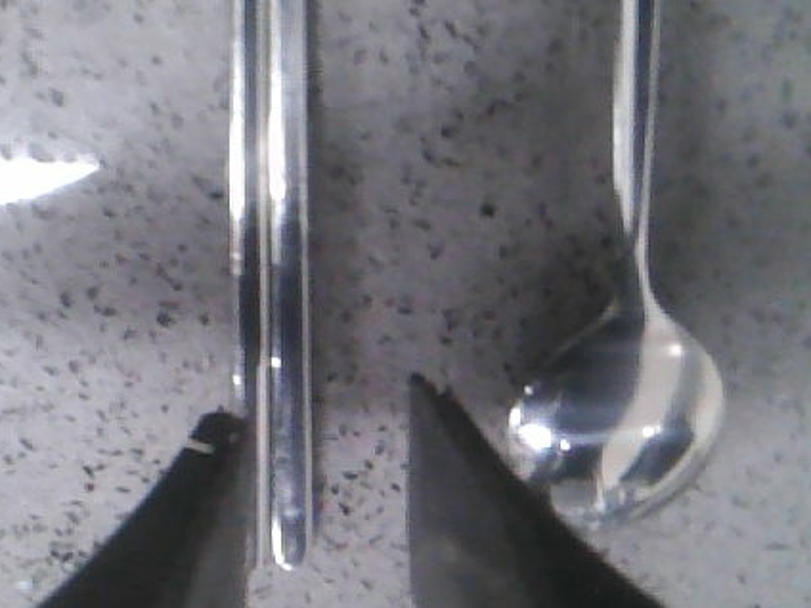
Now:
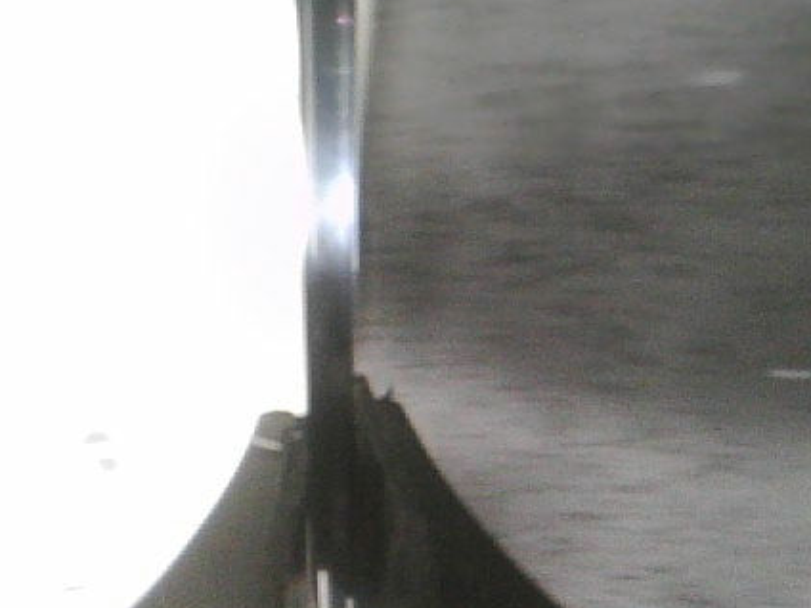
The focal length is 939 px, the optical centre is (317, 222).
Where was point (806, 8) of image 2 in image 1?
out of view
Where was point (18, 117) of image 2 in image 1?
out of view
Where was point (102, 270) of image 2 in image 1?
out of view
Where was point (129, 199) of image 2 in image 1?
out of view
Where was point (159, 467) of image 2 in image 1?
out of view
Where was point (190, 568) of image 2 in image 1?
on the gripper
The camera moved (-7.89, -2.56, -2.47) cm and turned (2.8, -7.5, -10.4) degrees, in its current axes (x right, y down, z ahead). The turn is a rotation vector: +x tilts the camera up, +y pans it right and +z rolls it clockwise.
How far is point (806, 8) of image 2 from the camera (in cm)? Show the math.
Match in image 1: out of view, so can't triangulate
Estimated depth ~ 15.8 cm
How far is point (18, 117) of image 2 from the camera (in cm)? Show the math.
Match in image 1: out of view, so can't triangulate
Estimated depth ~ 17.3 cm
